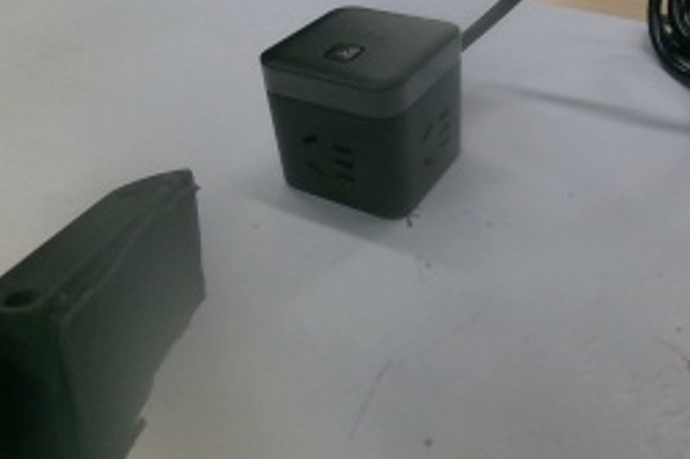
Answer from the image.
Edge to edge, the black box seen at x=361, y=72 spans 7 centimeters.
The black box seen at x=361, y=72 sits 20 centimeters from the camera.
